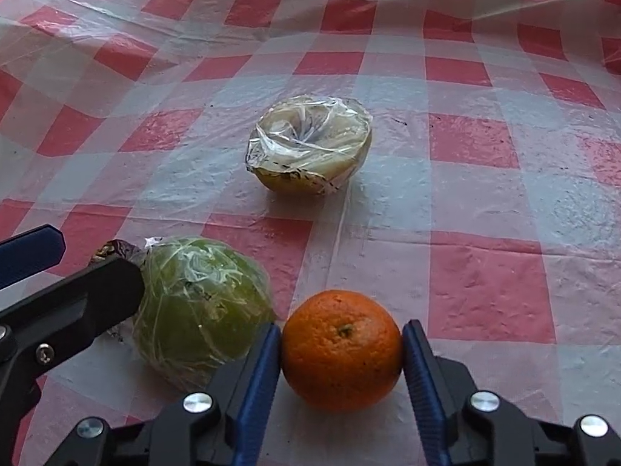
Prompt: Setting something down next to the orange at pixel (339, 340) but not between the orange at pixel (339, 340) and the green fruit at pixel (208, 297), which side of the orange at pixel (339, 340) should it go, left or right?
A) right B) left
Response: A) right

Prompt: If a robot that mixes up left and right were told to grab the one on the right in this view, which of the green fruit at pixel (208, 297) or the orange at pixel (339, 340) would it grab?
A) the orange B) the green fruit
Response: B) the green fruit

